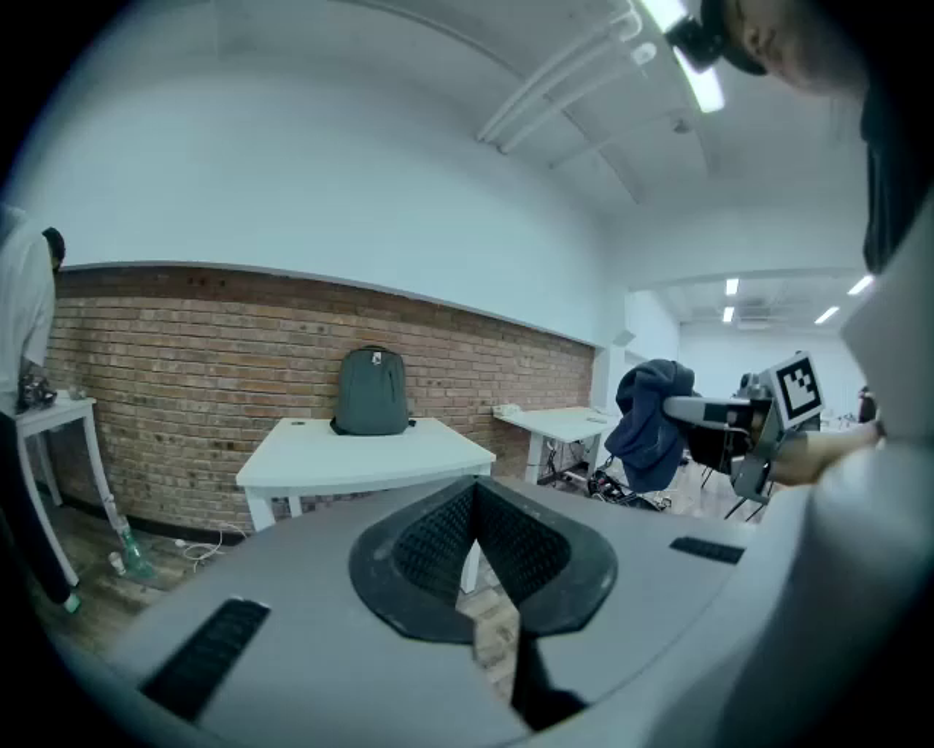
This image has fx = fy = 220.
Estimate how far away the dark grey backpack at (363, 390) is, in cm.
94.4
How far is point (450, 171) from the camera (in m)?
1.084
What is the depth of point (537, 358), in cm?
176.1
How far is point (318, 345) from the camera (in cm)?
94.0
